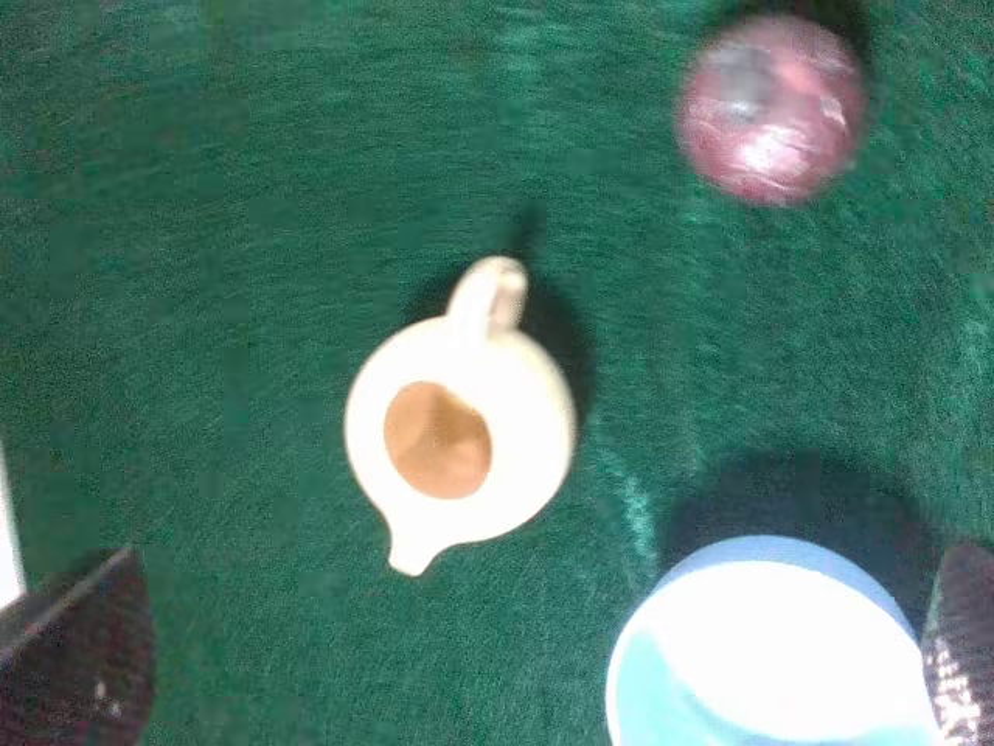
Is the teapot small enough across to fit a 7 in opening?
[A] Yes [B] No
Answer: A
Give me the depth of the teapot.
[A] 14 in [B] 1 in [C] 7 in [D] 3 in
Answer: A
